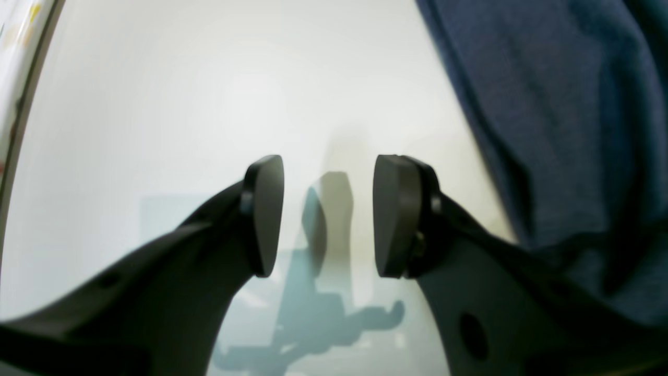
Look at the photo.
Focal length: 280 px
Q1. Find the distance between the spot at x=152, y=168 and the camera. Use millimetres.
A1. 157 mm

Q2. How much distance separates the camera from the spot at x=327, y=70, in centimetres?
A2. 15.7 cm

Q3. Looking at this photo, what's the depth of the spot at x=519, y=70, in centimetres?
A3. 15.6 cm

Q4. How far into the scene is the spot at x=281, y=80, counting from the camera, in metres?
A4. 0.158 m

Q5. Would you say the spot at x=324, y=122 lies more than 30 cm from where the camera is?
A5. no

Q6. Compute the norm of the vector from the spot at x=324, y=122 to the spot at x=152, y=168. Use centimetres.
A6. 10.0 cm

